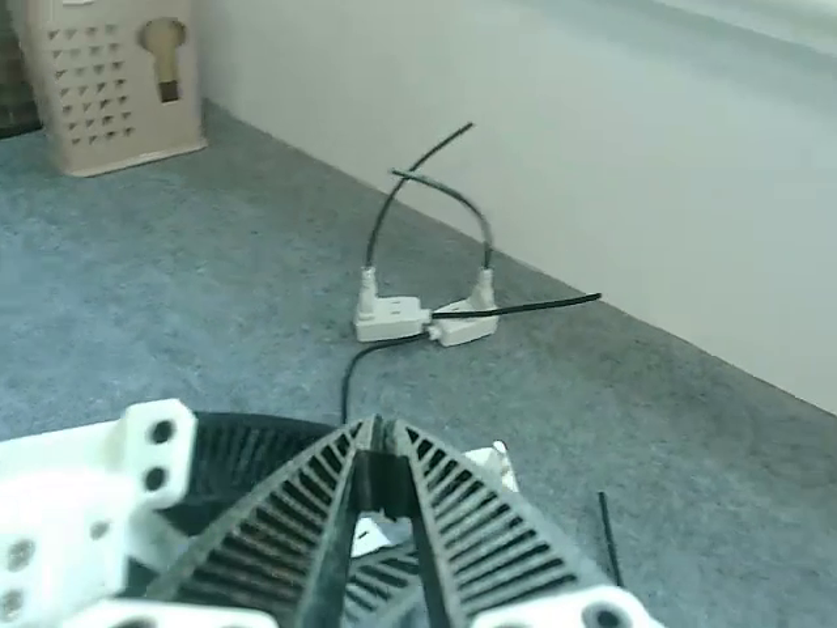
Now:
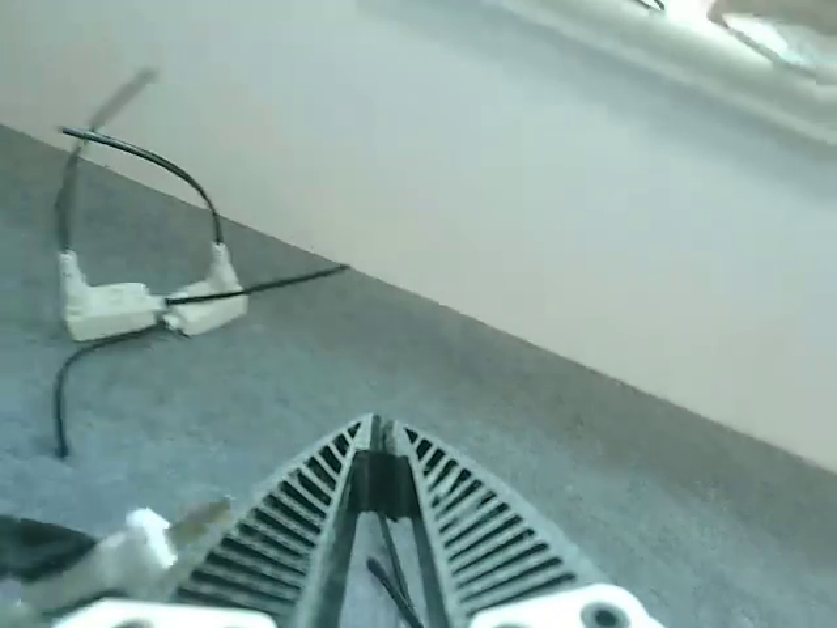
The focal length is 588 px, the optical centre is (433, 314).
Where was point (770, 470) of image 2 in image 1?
out of view
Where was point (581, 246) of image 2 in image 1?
out of view
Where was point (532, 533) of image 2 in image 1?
on the gripper
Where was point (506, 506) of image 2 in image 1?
on the gripper
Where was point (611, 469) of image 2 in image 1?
out of view
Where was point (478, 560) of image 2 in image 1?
on the gripper
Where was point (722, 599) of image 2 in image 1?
out of view
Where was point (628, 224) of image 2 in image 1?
out of view
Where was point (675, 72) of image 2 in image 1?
out of view
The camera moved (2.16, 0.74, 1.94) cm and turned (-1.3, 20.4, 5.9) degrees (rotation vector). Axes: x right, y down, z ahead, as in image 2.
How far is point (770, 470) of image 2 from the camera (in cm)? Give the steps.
Match in image 1: out of view, so can't triangulate
Depth by eye ≈ 50.1 cm
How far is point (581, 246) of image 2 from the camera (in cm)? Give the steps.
Match in image 1: out of view, so can't triangulate
Depth by eye ≈ 45.8 cm
